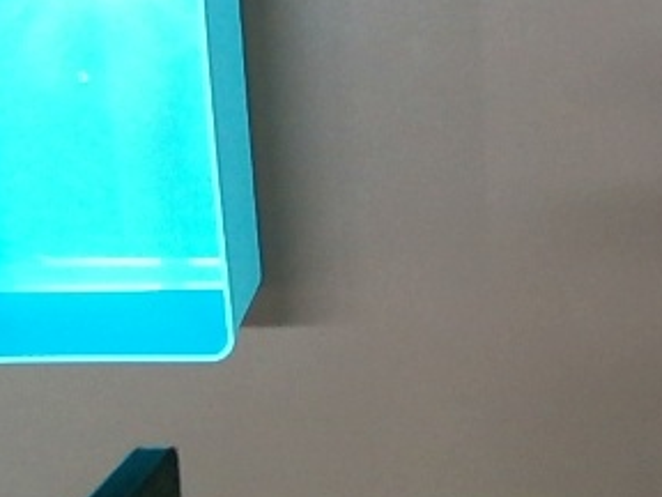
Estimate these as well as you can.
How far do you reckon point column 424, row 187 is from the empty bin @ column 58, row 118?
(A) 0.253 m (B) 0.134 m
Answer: A
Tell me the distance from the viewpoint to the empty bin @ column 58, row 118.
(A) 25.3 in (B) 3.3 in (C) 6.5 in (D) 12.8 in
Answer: A
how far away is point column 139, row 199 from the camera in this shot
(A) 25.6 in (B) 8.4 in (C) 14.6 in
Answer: A
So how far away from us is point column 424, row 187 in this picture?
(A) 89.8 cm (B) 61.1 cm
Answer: B
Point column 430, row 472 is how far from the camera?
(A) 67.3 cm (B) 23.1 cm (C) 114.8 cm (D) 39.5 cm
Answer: A
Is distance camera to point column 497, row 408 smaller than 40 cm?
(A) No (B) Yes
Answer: A
